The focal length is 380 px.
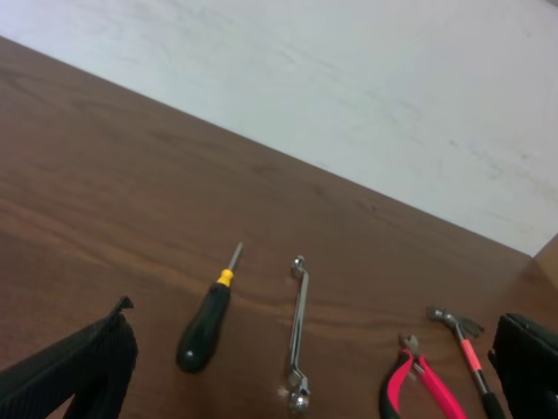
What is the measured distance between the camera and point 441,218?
65.8 cm

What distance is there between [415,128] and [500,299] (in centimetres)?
28.2

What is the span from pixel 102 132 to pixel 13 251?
216 millimetres

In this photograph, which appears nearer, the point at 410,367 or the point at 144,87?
the point at 410,367

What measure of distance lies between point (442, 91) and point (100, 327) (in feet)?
1.908

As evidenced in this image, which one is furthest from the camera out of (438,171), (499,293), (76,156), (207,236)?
(438,171)

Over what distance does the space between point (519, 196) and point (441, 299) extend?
1.031 feet

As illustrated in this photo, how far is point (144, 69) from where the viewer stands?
570 mm

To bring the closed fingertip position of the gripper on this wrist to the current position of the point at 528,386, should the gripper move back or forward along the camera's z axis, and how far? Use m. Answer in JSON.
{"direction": "back", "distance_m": 0.018}

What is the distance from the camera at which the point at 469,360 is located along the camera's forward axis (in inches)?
14.43

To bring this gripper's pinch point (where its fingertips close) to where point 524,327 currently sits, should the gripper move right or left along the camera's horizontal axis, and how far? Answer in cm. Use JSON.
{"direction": "right", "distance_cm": 4.7}

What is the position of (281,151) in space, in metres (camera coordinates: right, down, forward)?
(0.006, -0.094, 0.618)

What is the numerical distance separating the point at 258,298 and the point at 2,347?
0.583ft

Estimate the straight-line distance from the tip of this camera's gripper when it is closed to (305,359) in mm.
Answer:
227

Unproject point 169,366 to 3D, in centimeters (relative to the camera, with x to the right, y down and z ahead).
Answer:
(-7.3, 10.5, 26.0)

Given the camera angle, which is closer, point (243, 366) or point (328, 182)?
point (243, 366)

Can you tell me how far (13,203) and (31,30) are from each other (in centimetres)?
36.3

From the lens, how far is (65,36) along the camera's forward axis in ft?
1.828

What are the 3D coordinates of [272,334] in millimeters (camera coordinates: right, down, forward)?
(-5, 103, 313)

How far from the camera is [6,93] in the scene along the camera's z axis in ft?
1.485

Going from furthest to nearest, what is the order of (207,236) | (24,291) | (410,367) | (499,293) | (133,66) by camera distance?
(133,66), (499,293), (207,236), (410,367), (24,291)

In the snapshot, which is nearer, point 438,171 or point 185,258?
point 185,258

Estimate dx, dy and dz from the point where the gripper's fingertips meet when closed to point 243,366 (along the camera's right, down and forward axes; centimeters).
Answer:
(-3.3, 8.0, 18.5)

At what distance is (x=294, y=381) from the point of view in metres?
0.278

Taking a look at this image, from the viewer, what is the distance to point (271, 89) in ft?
1.866

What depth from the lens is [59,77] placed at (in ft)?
1.751

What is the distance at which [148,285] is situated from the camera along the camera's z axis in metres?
0.308
